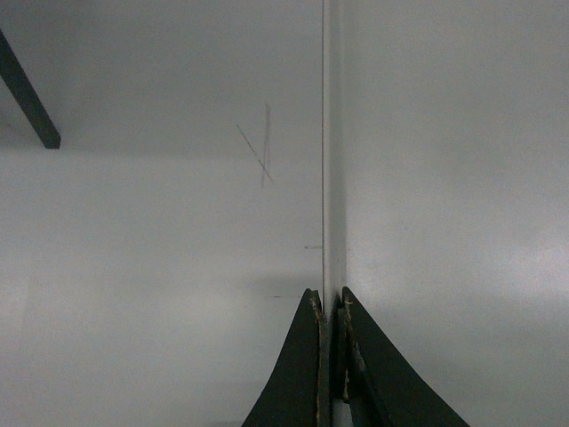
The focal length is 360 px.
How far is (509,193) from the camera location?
0.391 feet

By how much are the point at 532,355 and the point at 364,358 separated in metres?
0.066

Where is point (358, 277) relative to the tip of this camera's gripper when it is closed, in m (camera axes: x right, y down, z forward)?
(0.013, -0.003, 0.019)

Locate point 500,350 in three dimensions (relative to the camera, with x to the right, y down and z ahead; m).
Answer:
(0.059, 0.038, 0.103)

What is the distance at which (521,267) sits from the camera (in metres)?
0.112

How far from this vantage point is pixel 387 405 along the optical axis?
2.47 inches

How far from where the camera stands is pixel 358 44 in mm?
133

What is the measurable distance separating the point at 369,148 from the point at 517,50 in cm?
7.7

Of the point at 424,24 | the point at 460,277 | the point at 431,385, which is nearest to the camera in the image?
the point at 431,385

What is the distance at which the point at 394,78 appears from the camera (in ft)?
0.422

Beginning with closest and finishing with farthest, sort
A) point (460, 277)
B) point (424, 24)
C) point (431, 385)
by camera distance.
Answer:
point (431, 385), point (460, 277), point (424, 24)

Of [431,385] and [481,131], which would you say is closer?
[431,385]

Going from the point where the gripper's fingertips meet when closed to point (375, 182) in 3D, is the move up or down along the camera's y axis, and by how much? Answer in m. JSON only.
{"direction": "up", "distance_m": 0.035}

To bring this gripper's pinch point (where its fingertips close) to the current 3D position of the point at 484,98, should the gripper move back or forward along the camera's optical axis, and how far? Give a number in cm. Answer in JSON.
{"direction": "forward", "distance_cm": 3.1}

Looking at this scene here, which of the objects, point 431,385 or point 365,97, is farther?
point 365,97

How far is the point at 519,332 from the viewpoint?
105 mm

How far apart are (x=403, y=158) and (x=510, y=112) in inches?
1.89

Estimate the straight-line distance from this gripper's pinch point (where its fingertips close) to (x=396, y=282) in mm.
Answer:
27

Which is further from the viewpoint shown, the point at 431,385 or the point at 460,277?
the point at 460,277

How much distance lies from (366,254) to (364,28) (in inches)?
3.36

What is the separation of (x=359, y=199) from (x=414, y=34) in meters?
0.072

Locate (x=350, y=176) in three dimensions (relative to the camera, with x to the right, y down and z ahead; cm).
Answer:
(1.9, -1.5, 12.0)

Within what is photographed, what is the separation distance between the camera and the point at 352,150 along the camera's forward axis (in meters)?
0.120

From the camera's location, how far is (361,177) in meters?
0.118

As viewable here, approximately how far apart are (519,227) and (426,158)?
0.037 metres

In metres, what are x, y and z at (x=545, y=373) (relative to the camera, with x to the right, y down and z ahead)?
(0.075, 0.046, 0.107)

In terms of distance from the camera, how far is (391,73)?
129 millimetres
